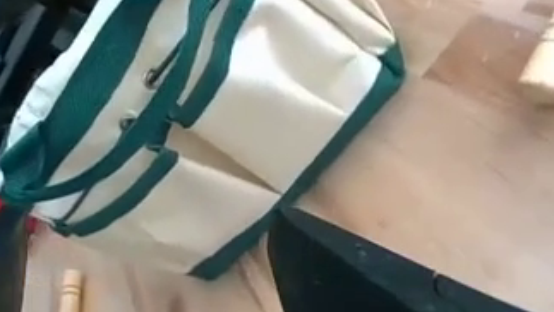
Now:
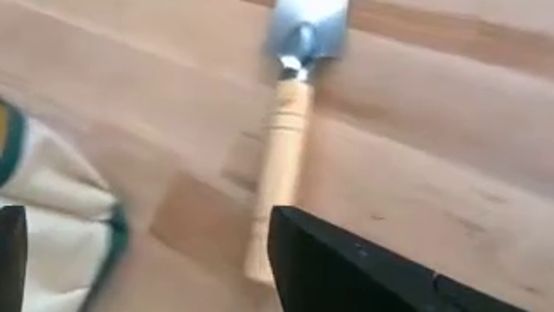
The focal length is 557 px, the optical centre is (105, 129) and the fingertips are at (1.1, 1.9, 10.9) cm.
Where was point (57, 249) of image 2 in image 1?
[320, 49]
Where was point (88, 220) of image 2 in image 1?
[358, 45]
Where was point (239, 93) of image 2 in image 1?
out of view
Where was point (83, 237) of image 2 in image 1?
[350, 54]
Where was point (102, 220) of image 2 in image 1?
[374, 53]
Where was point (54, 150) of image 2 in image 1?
out of view
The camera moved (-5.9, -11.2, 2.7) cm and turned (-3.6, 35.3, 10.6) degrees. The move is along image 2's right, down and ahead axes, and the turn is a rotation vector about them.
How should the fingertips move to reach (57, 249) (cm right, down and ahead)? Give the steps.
Match in image 1: (320, 49)
Lens distortion: small
Corrected for the turn = (320, 49) rotated by (3.6, -35.3, -10.6) degrees = (-55, 10)
Disparity in y = 10 − 249 = -239 px
Pixels from centre = 10 − 129 = -119 px
Depth = (focal length × move down − pixels from centre × move ahead) ÷ disparity = (557 × (-11.2) − (-119) × 2.7) ÷ (-239) = (-6238.4 − (-321.3)) ÷ (-239) = -5917.1 ÷ (-239) = 24.8 cm
Right of the camera = (x − centre x) × depth ÷ focal length = (57 − 105) × 24.8 ÷ 557 = -2.1 cm
Down from the camera = (y − centre y) × depth ÷ focal length = (249 − 129) × 24.8 ÷ 557 = 5.3 cm
Offset = (right, down, depth) − fingertips = (-2.1, 5.3, 24.8) − (1.1, 1.9, 10.9) = (-3.2, 3.4, 13.9) cm
Between the fingers? no
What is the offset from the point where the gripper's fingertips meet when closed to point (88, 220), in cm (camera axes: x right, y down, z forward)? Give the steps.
Match in image 1: (358, 45)
Lens distortion: small
Corrected for the turn = (358, 45) rotated by (3.6, -35.3, -10.6) degrees = (-21, 3)
Disparity in y = 3 − 220 = -217 px
Pixels from centre = 3 − 129 = -126 px
Depth = (focal length × move down − pixels from centre × move ahead) ÷ disparity = (557 × (-11.2) − (-126) × 2.7) ÷ (-217) = (-6238.4 − (-340.2)) ÷ (-217) = -5898.2 ÷ (-217) = 27.2 cm
Right of the camera = (x − centre x) × depth ÷ focal length = (88 − 105) × 27.2 ÷ 557 = -0.8 cm
Down from the camera = (y − centre y) × depth ÷ focal length = (220 − 129) × 27.2 ÷ 557 = 4.4 cm
Offset = (right, down, depth) − fingertips = (-0.8, 4.4, 27.2) − (1.1, 1.9, 10.9) = (-1.9, 2.5, 16.3) cm
Between the fingers? no
